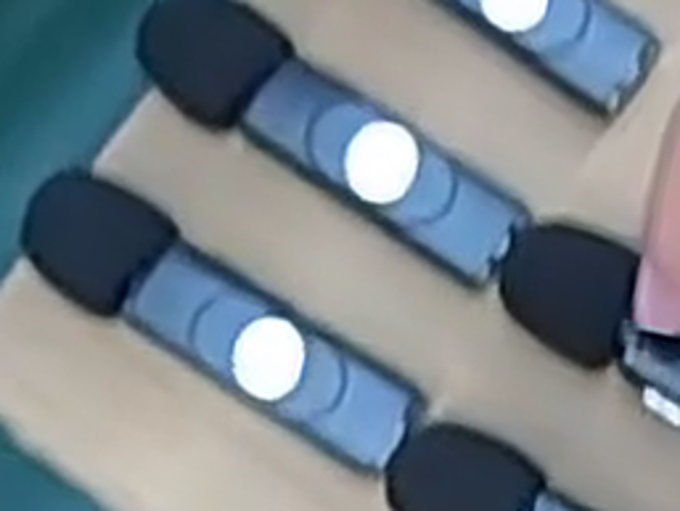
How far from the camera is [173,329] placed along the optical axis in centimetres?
31.4

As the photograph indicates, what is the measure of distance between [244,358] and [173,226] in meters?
0.028

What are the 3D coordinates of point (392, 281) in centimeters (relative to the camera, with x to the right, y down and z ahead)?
(0.8, 0.4, 32.3)

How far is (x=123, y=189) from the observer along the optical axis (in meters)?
0.326

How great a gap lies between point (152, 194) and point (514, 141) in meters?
0.057

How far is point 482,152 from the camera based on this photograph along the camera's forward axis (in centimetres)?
33.1

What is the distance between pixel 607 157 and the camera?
0.326 meters

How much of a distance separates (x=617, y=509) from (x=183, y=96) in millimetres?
91

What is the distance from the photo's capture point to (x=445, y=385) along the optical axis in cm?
31.9

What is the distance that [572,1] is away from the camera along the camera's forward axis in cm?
31.7

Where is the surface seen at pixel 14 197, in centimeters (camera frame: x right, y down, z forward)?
(-5.0, -0.9, 33.6)

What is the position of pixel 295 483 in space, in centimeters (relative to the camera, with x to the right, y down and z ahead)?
(-0.7, 3.4, 31.8)

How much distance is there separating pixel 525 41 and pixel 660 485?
7.0cm

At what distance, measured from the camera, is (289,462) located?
1.046ft

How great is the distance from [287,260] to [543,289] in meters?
0.041

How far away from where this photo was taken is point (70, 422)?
0.326 metres

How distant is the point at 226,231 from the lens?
328 mm
